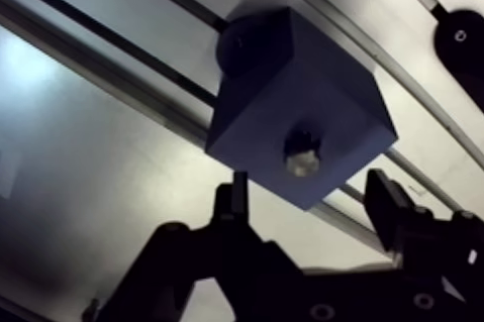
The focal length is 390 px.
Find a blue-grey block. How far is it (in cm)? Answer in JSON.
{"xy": [291, 92], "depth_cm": 18.1}
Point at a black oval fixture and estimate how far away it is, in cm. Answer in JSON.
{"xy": [481, 65], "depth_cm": 21.8}
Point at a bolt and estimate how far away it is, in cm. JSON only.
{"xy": [302, 155], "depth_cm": 18.8}
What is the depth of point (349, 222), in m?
0.338
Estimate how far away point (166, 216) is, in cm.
33.7
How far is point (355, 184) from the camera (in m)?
0.312
